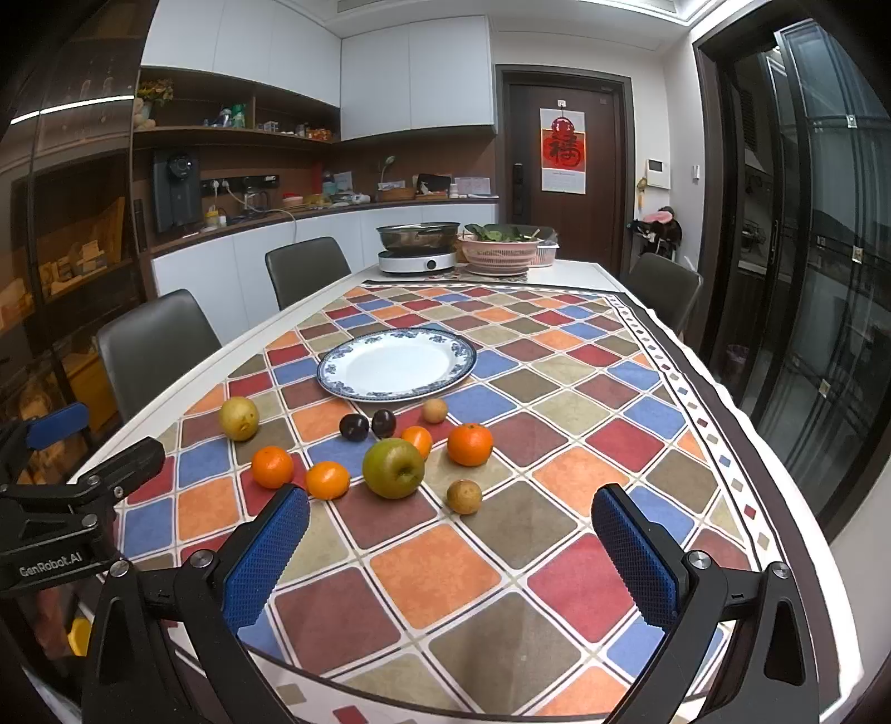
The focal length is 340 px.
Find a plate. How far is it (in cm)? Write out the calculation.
Location: (394, 365)
Edges: (316, 375), (475, 355)
Apparent size = sqrt((475 - 316)^2 + (375 - 355)^2) = 160 px
Physical size ≈ 21.4 cm
Distance = focal length * physical size / apparent size = 340 * 21.4 / 160 = 45.5 cm
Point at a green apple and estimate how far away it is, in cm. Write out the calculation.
Location: (394, 463)
Edges: (371, 446), (414, 489)
Apparent size = sqrt((414 - 371)^2 + (489 - 446)^2) = 61 px
Physical size ≈ 4.7 cm
Distance = focal length * physical size / apparent size = 340 * 4.7 / 61 = 26.2 cm
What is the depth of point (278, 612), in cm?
17.0
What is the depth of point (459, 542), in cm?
22.8
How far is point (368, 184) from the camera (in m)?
2.148
